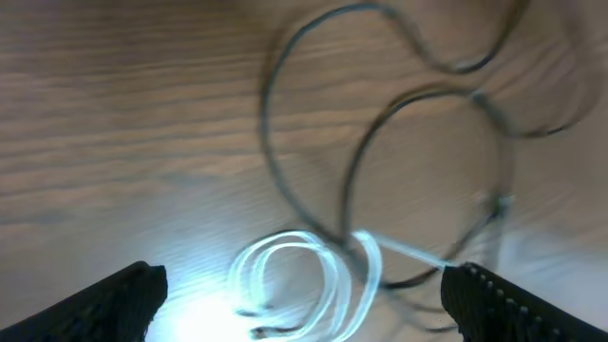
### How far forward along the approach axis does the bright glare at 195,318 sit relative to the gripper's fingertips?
approx. 9.6 centimeters

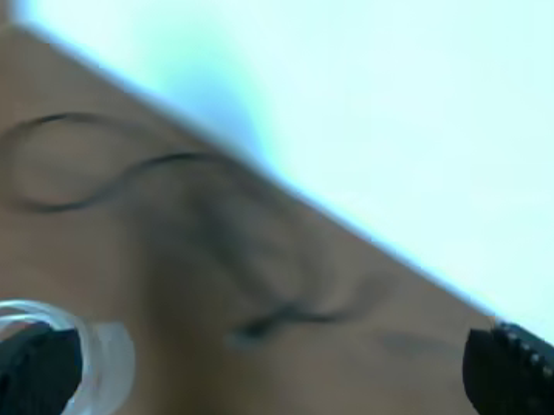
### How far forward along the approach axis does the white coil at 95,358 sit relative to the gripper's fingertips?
approx. 21.9 centimeters

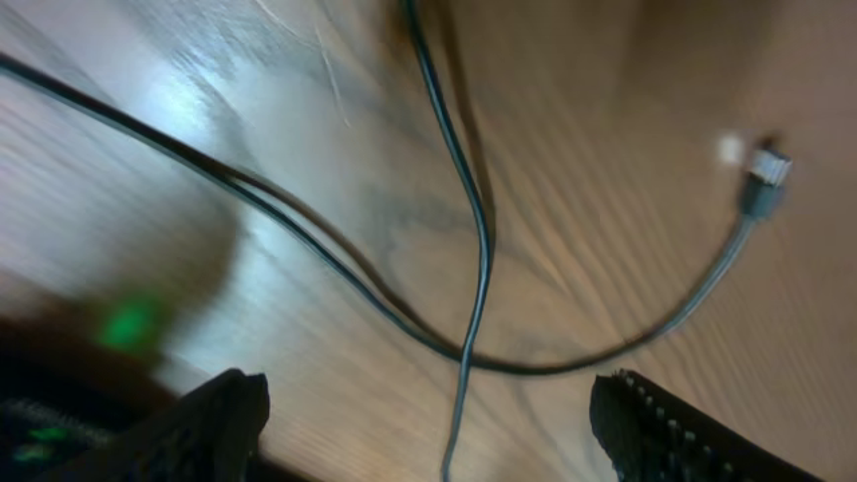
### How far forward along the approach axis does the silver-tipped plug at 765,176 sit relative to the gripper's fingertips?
approx. 11.7 centimeters

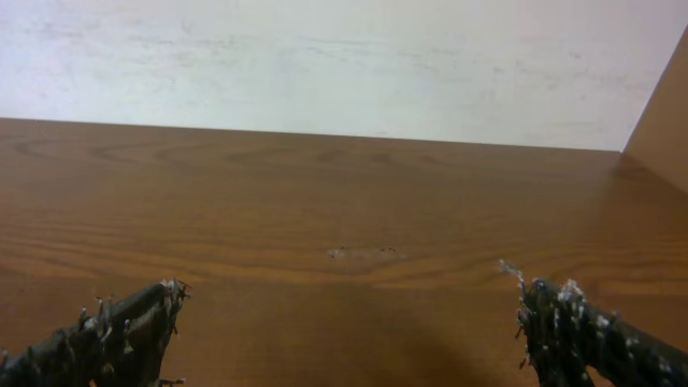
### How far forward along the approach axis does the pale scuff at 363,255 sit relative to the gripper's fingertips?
approx. 22.7 centimeters

